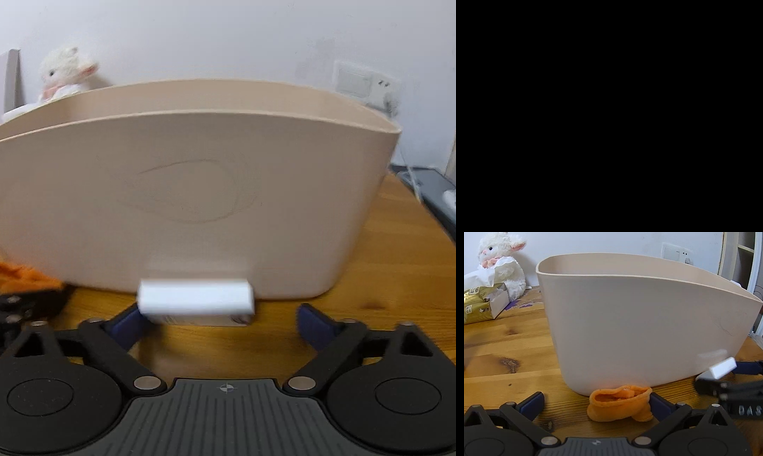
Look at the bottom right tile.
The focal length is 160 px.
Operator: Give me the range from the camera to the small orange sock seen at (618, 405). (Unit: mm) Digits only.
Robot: 120
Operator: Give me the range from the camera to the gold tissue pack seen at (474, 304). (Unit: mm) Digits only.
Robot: 269
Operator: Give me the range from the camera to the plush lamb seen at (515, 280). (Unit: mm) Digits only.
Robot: 373
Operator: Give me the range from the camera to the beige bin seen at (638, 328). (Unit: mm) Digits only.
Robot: 95
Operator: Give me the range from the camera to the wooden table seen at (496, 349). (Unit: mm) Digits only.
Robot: 216
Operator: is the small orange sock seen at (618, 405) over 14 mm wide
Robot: yep
